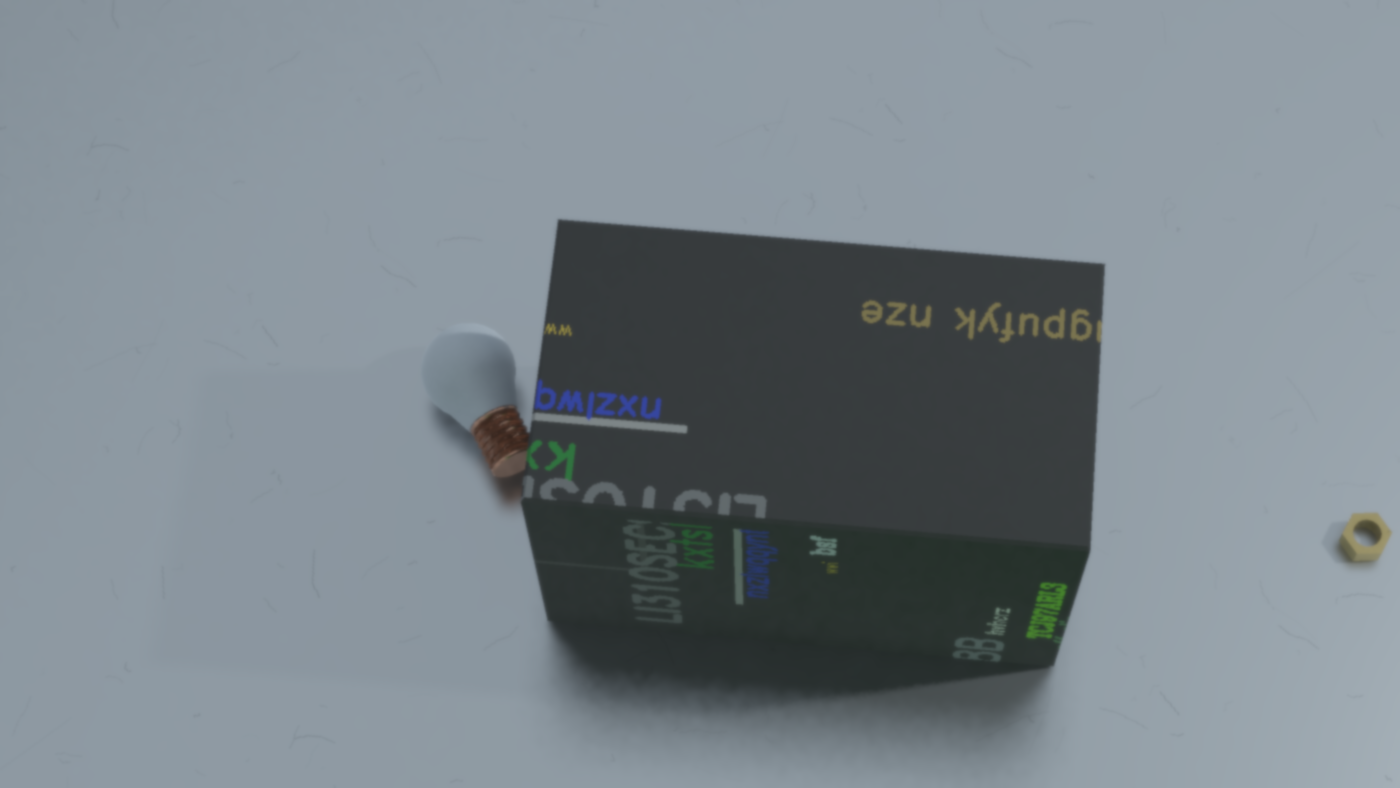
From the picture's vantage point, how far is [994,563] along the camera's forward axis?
0.571 metres

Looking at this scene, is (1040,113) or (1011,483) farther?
(1040,113)

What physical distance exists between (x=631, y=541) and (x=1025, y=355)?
0.088 metres

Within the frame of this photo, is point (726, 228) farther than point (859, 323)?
Yes

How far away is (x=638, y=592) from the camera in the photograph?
61.1cm

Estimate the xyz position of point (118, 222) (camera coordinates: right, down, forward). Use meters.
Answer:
(-0.138, -0.041, 0.677)

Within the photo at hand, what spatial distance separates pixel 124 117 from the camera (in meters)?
0.687

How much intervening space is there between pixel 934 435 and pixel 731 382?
42 millimetres

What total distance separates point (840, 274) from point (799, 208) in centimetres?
9.5

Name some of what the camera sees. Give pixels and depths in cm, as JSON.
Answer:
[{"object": "bulb", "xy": [478, 391], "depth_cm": 63.8}, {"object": "box", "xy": [814, 441], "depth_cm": 56.8}]

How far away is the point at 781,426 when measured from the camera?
1.868ft

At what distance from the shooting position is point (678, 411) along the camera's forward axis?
0.571 m

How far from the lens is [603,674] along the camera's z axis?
24.87 inches

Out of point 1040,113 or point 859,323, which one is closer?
point 859,323

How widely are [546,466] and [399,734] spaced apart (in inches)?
3.63

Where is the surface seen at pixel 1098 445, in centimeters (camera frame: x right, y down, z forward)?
(9.1, 1.2, 65.0)

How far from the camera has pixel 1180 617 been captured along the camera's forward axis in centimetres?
63.4

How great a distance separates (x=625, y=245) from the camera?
585mm
